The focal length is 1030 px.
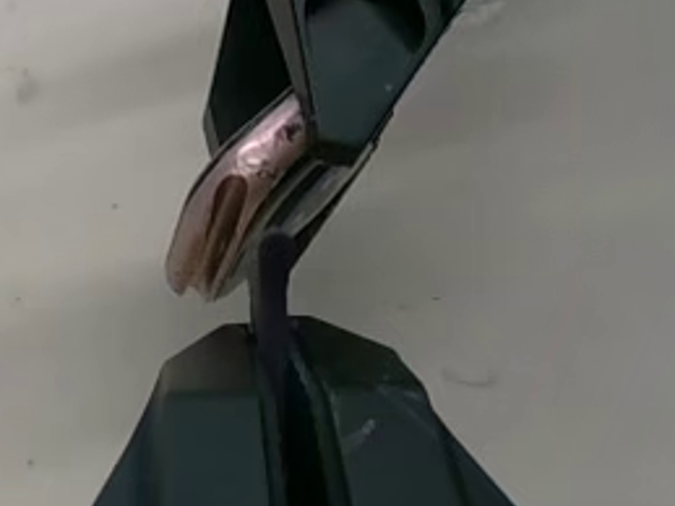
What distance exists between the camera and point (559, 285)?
23.3cm

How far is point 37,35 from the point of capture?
0.34 m

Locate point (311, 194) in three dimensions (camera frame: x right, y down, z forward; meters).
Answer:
(-0.004, -0.007, 0.128)

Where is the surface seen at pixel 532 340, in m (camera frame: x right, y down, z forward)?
(0.039, 0.018, 0.223)

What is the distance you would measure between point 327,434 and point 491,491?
1.2 cm

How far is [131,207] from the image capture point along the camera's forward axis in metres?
0.27

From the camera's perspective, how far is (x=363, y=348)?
0.289 feet

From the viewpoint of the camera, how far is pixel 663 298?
227 mm

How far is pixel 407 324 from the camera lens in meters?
0.23

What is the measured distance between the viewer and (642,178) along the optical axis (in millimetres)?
253

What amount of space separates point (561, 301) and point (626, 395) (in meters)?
0.03

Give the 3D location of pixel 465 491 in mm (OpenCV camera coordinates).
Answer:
(8, 16, 72)

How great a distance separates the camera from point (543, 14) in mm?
304

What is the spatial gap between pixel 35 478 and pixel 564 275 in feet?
0.40

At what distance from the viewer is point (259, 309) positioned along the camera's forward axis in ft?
0.30
